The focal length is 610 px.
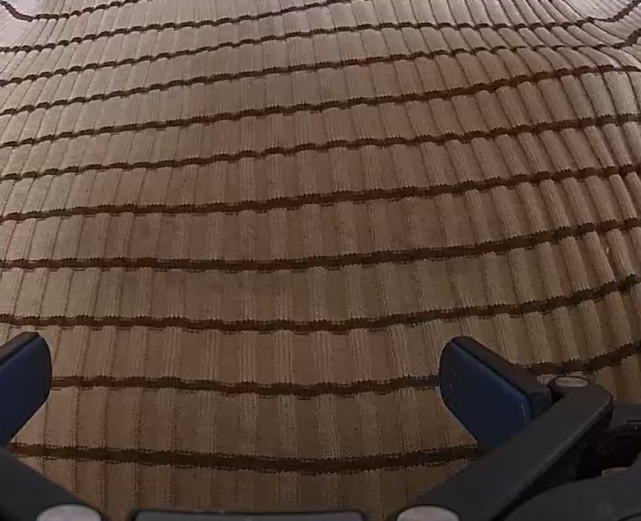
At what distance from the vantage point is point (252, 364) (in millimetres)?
210

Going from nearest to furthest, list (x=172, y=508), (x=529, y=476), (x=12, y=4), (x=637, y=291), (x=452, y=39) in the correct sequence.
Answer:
(x=529, y=476)
(x=172, y=508)
(x=637, y=291)
(x=452, y=39)
(x=12, y=4)

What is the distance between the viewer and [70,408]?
199 mm

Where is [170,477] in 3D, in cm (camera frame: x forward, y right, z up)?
(18.7, -4.7, -7.2)

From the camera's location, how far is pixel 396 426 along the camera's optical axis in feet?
0.64

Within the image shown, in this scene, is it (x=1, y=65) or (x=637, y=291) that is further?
(x=1, y=65)

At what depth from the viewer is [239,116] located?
0.905 ft

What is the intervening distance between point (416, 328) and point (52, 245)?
0.15 meters

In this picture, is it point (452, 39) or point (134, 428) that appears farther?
point (452, 39)

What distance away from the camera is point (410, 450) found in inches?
7.48

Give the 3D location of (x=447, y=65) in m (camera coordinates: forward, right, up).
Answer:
(0.281, 0.063, 0.092)

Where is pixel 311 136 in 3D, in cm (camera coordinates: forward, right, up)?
(26.4, -0.3, 5.4)

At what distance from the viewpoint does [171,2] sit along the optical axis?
32.7 cm

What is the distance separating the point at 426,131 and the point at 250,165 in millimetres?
78

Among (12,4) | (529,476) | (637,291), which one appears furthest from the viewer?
(12,4)

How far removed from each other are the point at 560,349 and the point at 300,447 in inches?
3.83

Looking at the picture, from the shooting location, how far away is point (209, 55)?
299 millimetres

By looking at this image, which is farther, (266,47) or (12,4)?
(12,4)

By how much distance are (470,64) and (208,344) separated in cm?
18.0

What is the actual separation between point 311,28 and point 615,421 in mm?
267

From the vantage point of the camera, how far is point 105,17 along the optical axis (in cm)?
33.0

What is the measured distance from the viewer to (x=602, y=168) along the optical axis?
24.4cm

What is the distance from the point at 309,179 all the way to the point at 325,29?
104 mm
